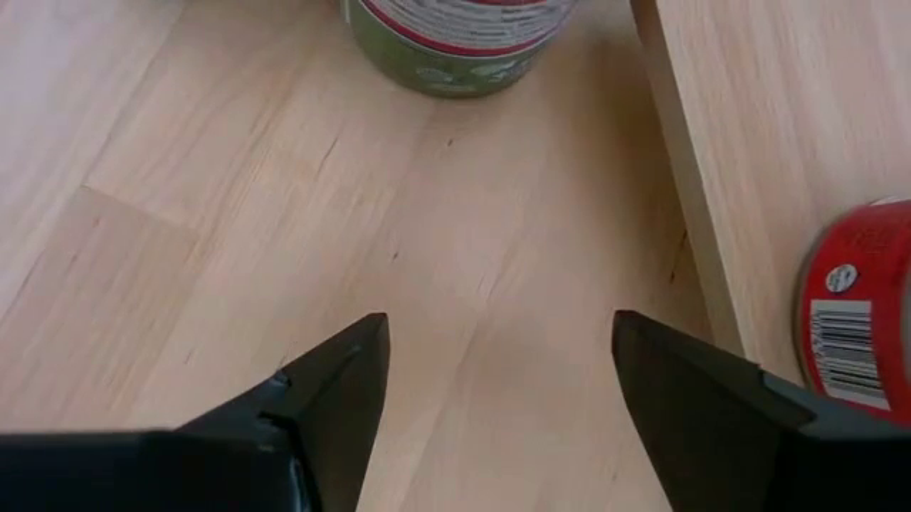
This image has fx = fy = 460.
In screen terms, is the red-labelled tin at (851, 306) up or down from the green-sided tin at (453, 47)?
Down.

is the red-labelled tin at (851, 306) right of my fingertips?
Yes.

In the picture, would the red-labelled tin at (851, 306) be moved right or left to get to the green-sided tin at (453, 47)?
Left.

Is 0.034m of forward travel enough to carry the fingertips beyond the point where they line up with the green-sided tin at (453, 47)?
No.

